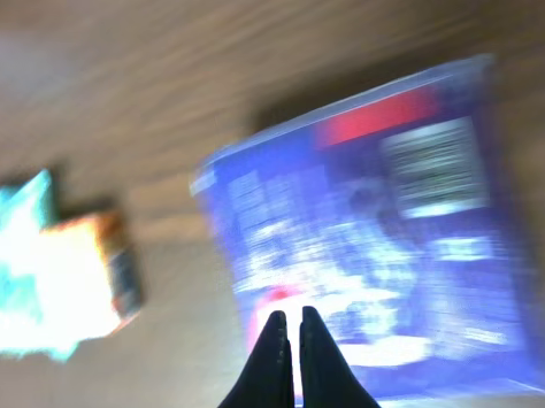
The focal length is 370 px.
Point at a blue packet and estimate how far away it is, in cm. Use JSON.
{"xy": [365, 223], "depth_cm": 15.0}
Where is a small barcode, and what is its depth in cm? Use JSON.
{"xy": [431, 153], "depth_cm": 14.1}
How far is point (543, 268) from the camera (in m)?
0.176
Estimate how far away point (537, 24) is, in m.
0.165
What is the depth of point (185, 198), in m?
0.237
